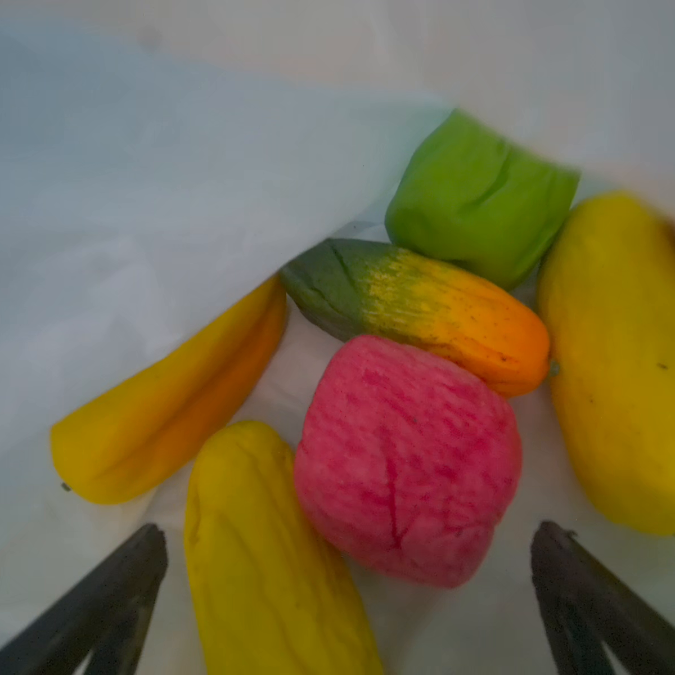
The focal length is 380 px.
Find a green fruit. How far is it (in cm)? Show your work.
Pixel: (479, 207)
Edge pixels: (408, 167), (551, 241)
Apparent span = √((551 − 408)² + (241 − 167)²) = 161 px
Actual span ≈ 5.6 cm
Depth = focal length × actual span ÷ apparent span = 380 × 5.6 ÷ 161 = 13.2 cm
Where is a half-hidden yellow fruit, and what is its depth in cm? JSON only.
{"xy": [122, 441], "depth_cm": 13.3}
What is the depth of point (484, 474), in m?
0.099
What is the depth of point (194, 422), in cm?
14.8
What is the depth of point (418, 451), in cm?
10.0
